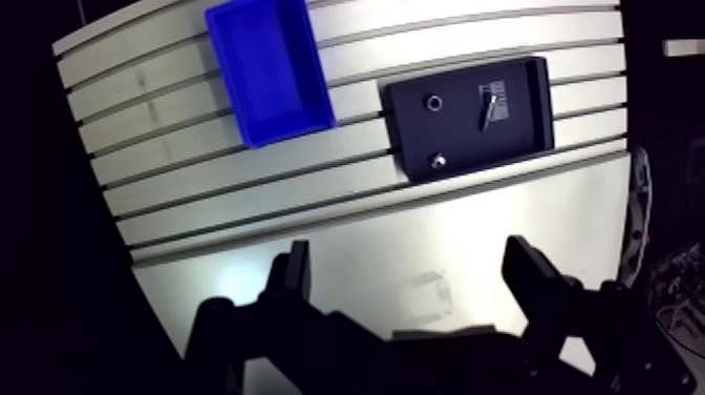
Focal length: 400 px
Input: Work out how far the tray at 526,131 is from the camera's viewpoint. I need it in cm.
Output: 49.7 cm
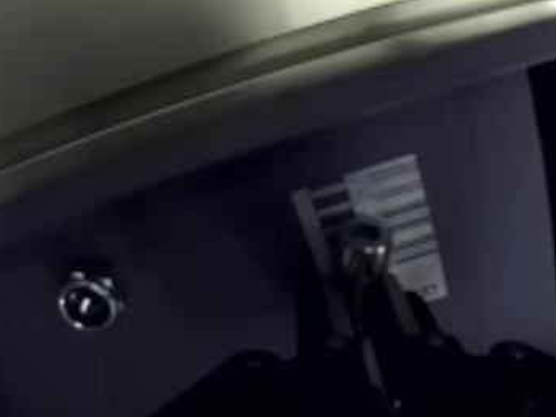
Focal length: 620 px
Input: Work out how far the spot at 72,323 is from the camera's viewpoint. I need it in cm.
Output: 17.2 cm
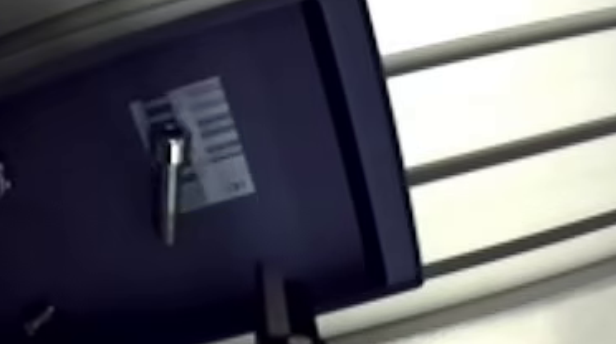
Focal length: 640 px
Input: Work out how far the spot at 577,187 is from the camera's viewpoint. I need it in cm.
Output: 28.2 cm
